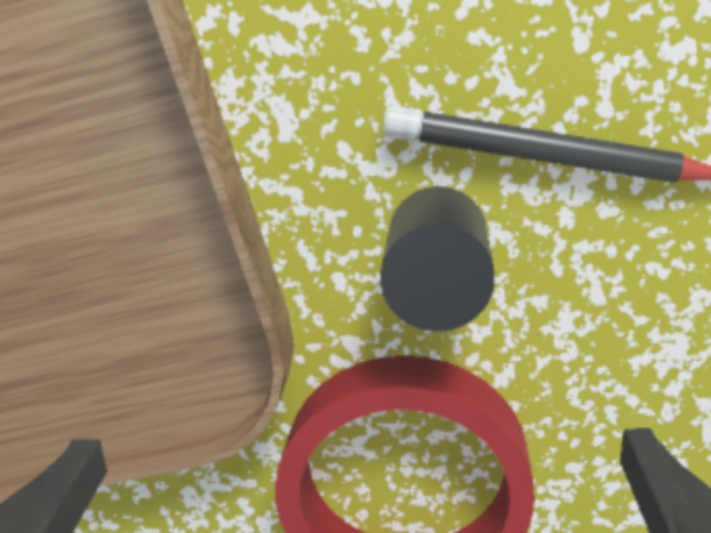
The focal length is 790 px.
Q: What distance is the cylinder @ <437, 261> from the camera at, in mm?
A: 227 millimeters
Q: Where along the depth axis is the pen @ <548, 147>, counting from the camera, in mm?
A: 244 millimeters
Q: Distance of the spot at <29, 240> from the lens, in mm?
A: 280 millimeters
Q: Are the camera and the spot at <573, 288> separated by more than 600 millimeters?
A: no
Q: camera to the spot at <58, 306> distance pls
I need it in mm.
A: 288 millimeters
Q: distance the cylinder @ <437, 261> and the pen @ <548, 147>
I need it in mm.
A: 54 millimeters
